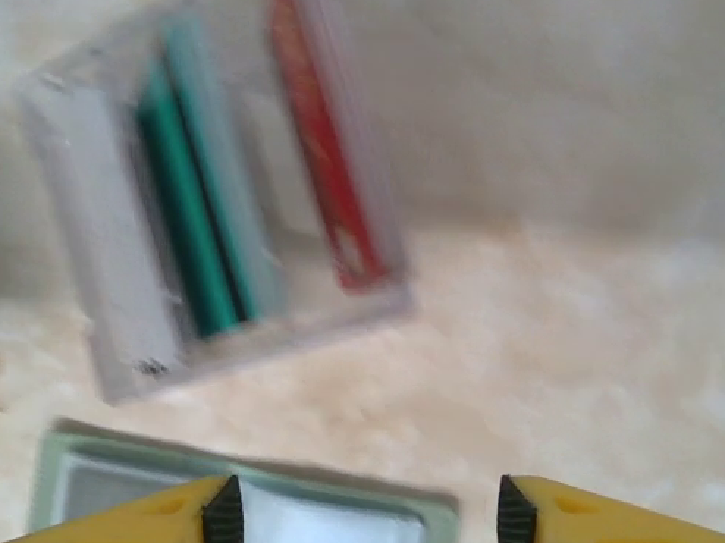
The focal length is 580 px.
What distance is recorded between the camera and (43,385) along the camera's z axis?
0.22 m

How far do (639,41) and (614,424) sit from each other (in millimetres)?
132

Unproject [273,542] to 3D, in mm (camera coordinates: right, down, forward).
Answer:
(-31, 95, 200)

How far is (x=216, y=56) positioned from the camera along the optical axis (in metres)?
0.22

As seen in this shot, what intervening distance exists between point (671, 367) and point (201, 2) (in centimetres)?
21.5

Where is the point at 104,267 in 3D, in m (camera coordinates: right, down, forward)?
(-0.071, -0.001, 0.160)

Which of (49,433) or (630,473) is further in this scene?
(49,433)

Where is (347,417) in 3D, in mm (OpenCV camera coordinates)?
(-6, 53, 208)

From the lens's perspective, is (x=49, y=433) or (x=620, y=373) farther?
(x=49, y=433)

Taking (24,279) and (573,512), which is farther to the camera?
(24,279)

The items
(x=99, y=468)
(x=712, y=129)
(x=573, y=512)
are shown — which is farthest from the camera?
(x=99, y=468)

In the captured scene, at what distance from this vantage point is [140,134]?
17.5cm

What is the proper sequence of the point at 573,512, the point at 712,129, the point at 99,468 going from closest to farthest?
the point at 573,512 < the point at 712,129 < the point at 99,468

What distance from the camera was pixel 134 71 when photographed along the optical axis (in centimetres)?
22.3

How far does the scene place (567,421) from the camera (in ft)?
0.65

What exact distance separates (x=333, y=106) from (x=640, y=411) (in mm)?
145

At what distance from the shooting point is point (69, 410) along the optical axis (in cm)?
22.3

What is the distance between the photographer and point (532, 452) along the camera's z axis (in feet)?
0.65

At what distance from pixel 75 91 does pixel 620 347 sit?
189mm

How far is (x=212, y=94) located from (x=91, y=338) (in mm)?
118

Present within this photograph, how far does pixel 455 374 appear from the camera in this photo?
8.01 inches

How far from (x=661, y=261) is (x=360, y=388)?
0.11m

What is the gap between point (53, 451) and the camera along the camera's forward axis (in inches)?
8.75
